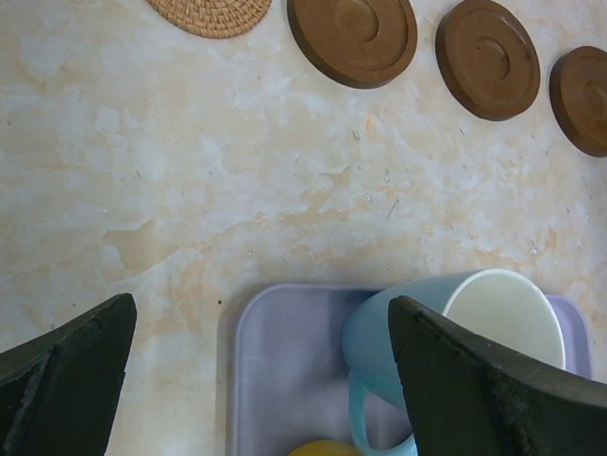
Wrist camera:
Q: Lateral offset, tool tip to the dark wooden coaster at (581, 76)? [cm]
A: Right: 30.4 centimetres
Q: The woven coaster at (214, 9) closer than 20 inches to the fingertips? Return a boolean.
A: True
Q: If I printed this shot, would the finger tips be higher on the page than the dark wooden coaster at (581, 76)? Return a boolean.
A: False
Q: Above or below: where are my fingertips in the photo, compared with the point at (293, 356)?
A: Above
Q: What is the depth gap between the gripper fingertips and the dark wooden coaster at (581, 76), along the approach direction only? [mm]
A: 315 millimetres
